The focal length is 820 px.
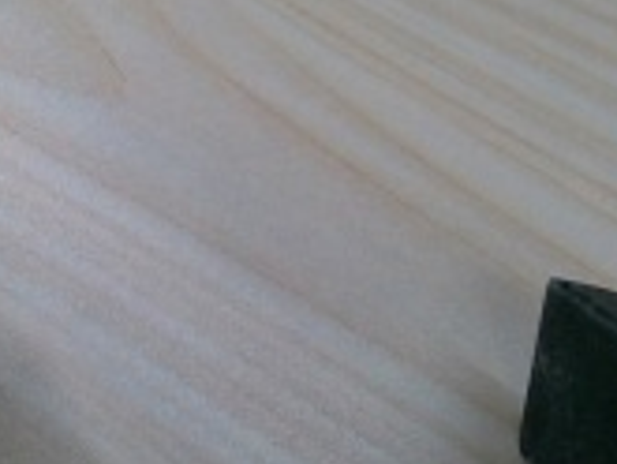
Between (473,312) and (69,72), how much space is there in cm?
7.4

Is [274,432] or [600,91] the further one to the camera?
[600,91]

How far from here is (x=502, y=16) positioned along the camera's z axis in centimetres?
15.4

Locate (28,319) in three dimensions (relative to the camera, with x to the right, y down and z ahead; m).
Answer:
(-0.039, 0.012, 0.109)

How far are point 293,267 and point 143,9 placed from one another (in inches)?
2.21

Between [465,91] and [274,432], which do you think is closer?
[274,432]

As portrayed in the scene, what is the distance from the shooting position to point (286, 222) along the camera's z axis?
12.5 centimetres

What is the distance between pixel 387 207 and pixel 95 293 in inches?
1.82

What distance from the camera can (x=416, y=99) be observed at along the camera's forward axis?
0.141 meters

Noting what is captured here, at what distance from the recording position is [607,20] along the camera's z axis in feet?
0.513

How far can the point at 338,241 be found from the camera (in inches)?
4.90

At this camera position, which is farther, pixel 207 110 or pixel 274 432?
pixel 207 110

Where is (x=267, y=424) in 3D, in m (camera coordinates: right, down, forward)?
(-0.006, 0.026, 0.108)

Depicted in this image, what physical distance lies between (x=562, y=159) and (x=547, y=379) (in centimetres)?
5.5

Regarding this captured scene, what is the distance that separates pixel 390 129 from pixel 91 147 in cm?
4.8

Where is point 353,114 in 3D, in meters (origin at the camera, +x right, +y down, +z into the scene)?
(0.007, -0.019, 0.137)

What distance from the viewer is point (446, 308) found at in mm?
122

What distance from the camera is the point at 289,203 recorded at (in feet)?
0.415

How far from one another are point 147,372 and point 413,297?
4.0 centimetres

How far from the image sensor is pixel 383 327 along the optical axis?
0.119 meters

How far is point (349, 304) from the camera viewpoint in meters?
0.120
